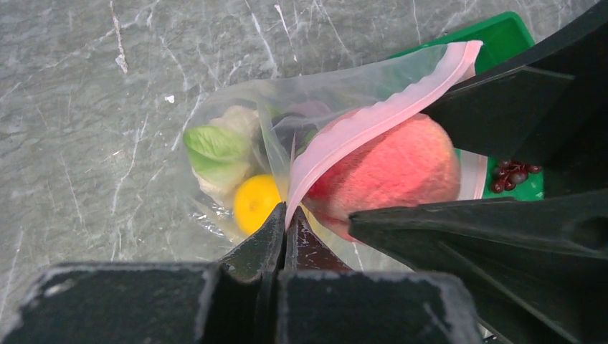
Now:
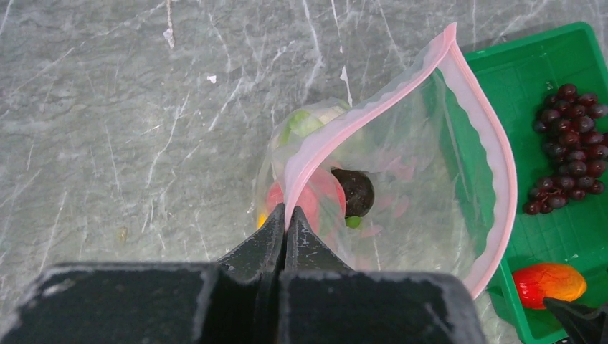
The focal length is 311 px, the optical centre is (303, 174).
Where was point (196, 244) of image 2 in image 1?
hidden
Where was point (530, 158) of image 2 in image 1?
hidden
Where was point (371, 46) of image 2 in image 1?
[323, 52]
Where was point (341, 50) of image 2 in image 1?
[295, 59]
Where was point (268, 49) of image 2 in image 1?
[223, 64]
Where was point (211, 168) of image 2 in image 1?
[178, 188]
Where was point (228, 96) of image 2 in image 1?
[188, 114]
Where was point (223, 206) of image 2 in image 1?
[194, 224]
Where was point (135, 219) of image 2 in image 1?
[102, 250]
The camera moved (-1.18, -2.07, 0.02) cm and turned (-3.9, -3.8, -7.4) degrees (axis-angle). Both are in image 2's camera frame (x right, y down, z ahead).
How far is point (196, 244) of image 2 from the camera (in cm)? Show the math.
Same point in image 1: hidden, so can't triangulate
Depth by eye ≈ 38.6 cm
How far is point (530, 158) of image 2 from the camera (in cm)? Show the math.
Same point in image 1: hidden, so can't triangulate
Depth by eye ≈ 45.3 cm
